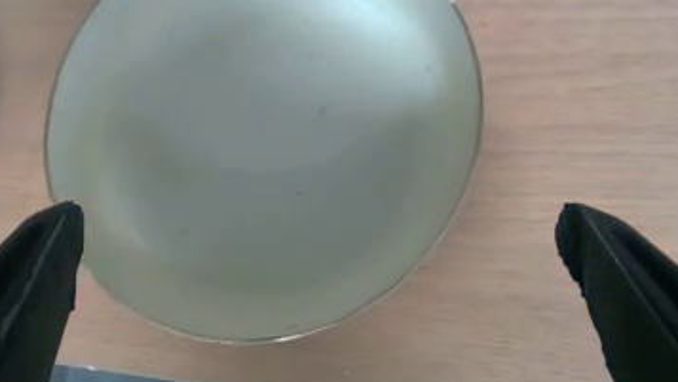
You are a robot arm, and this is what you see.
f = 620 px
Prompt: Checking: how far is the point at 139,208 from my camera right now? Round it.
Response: 0.22 m.

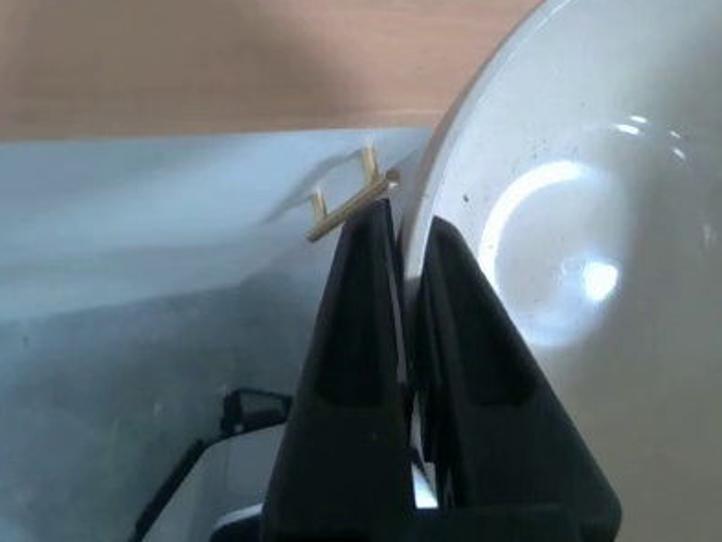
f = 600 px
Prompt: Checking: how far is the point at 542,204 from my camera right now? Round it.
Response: 0.17 m.

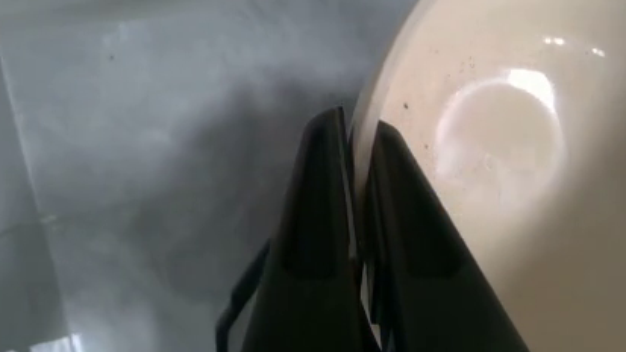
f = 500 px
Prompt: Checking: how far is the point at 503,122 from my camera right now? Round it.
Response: 0.17 m.

